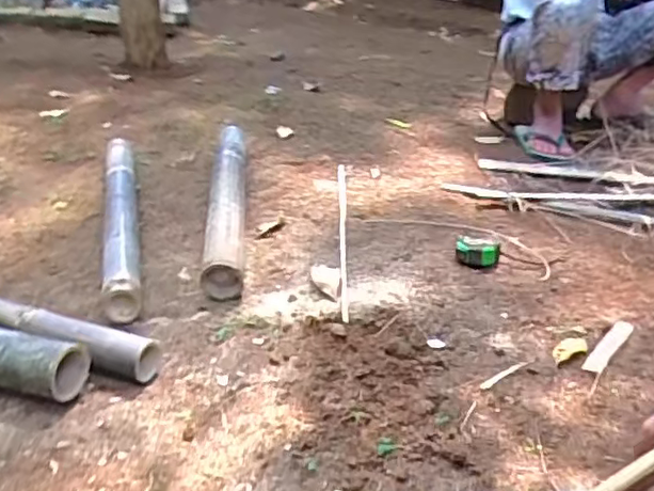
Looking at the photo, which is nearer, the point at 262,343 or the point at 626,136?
the point at 262,343

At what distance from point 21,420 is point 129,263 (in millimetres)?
297

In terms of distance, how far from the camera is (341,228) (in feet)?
4.182

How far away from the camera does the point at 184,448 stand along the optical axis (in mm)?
761

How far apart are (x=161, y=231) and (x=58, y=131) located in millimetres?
692

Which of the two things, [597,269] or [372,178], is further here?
[372,178]

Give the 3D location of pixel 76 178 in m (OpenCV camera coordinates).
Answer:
(-0.570, -0.152, 1.487)

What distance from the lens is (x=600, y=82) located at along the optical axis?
76.10 inches

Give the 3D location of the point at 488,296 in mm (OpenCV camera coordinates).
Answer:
(262, 82, 1046)

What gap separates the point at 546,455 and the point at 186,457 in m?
0.416

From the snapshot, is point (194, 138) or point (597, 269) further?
point (194, 138)

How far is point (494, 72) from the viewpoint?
7.806 ft

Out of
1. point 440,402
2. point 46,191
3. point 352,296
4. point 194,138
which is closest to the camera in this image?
point 440,402

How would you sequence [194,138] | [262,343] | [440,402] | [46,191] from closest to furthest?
[440,402] → [262,343] → [46,191] → [194,138]

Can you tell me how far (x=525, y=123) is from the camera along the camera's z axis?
1.883 meters

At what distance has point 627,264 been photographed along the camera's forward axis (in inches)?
44.76

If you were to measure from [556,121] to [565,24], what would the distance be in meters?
0.379

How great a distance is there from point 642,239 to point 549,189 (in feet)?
0.956

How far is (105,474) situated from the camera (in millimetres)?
722

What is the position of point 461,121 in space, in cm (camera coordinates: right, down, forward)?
(41.8, -38.6, 199.8)

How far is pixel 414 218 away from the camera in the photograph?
1340 millimetres

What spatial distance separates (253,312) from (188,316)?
0.100m

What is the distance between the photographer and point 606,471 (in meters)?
0.718
